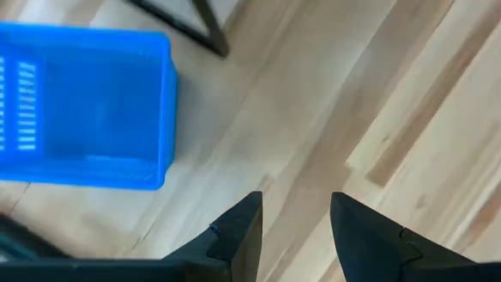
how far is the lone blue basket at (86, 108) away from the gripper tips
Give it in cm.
24.7
